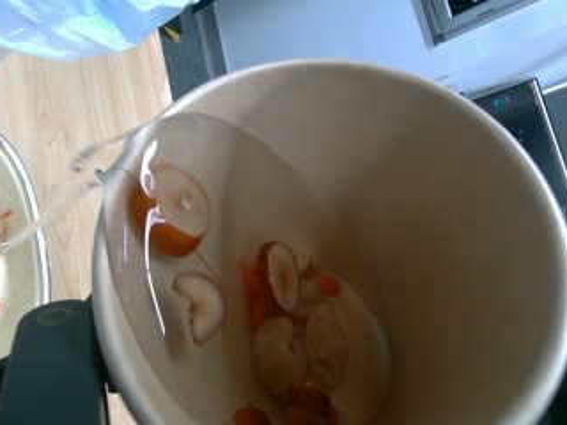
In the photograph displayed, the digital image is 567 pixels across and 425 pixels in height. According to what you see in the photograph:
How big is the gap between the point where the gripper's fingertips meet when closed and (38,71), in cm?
37.5

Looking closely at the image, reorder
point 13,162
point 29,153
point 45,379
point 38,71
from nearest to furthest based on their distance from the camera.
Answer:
point 45,379 < point 13,162 < point 29,153 < point 38,71

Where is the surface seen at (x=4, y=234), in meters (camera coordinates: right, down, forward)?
(-0.150, 0.012, 0.200)

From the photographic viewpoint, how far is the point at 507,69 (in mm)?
1353

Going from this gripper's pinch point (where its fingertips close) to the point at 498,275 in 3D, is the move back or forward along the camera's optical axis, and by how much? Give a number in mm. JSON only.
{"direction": "back", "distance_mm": 36}

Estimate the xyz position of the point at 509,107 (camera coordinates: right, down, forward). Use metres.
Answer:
(0.881, -0.412, 1.526)

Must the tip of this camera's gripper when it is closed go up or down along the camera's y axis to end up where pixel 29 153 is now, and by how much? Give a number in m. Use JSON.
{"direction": "up", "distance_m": 0.059}

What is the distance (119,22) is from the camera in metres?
0.205

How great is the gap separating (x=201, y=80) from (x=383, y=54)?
0.745 m

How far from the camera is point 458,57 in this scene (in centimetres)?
126.1

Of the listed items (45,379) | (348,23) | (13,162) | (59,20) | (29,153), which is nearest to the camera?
(45,379)

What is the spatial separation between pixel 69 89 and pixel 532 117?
5.357ft

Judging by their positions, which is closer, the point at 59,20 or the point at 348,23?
the point at 59,20

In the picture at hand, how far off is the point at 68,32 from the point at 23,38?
0.026m

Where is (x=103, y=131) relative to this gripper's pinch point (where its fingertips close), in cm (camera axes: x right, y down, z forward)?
(-20.0, -9.4, 29.8)

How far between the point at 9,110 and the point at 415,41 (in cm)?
131.1

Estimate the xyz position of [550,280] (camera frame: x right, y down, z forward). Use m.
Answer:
(0.044, 0.011, 0.065)

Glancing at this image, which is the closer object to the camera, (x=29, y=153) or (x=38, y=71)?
(x=29, y=153)

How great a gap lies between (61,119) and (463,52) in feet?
4.145

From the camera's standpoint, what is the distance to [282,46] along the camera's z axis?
155.7 centimetres

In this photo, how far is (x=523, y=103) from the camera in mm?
1501

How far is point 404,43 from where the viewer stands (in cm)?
134.2

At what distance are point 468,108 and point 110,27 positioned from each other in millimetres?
198

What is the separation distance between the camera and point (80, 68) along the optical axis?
1.328 feet

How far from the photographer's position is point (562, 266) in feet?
0.210

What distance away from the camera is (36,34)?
16.6 centimetres

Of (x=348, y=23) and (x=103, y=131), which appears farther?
(x=348, y=23)
